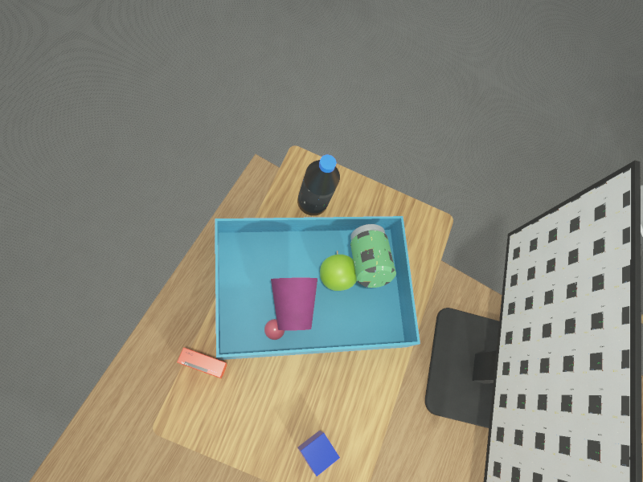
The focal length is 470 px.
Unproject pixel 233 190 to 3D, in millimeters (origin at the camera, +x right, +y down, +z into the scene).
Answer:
(-189, -108, 1000)

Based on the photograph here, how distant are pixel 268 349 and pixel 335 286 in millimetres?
178

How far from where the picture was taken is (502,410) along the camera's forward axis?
2.618 ft

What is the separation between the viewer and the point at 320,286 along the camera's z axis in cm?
96.5

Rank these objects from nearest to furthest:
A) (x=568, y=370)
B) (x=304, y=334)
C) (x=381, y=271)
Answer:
1. (x=568, y=370)
2. (x=381, y=271)
3. (x=304, y=334)

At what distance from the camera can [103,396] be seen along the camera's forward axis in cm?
84.0

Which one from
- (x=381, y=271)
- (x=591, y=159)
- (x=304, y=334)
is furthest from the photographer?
(x=591, y=159)

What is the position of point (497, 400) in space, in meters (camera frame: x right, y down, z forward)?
(0.311, 0.281, 0.821)

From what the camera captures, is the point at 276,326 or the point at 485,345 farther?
the point at 485,345

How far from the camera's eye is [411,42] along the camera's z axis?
2116 millimetres

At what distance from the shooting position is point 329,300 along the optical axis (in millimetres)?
959

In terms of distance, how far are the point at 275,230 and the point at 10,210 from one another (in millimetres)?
1153

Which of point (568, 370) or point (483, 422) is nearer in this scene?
point (568, 370)

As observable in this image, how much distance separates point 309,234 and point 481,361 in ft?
1.425

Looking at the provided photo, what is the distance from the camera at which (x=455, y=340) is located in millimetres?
973

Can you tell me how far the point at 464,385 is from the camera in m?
0.947

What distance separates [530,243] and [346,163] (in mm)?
1103

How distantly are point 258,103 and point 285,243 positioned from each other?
3.558ft

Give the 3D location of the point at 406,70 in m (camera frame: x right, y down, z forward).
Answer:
(0.375, -0.756, 2.064)

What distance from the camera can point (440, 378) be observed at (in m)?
0.943

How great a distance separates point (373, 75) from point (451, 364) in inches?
57.00

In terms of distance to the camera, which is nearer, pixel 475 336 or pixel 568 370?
pixel 568 370

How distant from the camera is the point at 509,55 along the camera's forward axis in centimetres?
219.4
